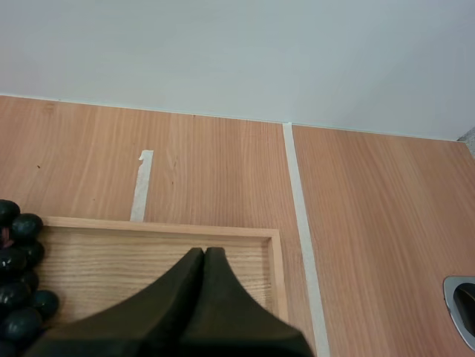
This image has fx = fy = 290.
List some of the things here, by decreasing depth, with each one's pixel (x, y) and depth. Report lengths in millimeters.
- white tape strip: [137, 213]; 273 mm
- white tape strip: [315, 303]; 259 mm
- wooden tray: [92, 265]; 234 mm
- dark grape bunch: [24, 309]; 181 mm

